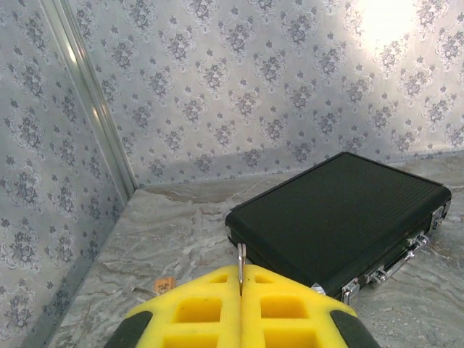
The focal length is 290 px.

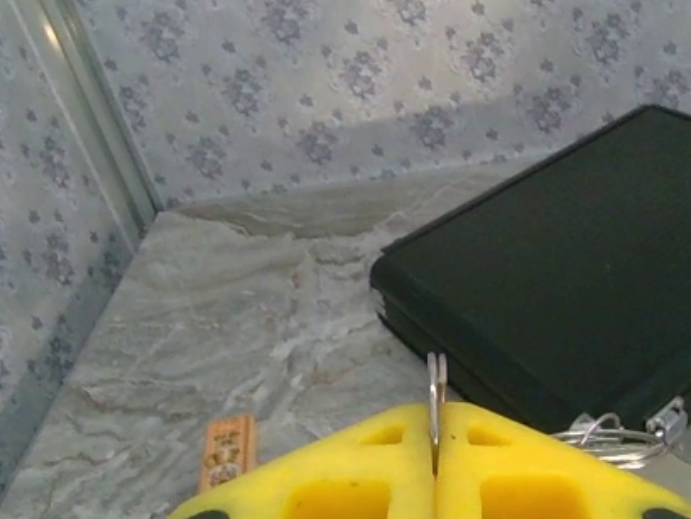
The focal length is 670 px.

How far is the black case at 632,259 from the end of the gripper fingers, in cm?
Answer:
33.5 centimetres
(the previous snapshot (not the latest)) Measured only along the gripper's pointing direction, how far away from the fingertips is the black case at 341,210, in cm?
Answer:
28.9 centimetres
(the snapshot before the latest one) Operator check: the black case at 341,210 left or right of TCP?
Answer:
right
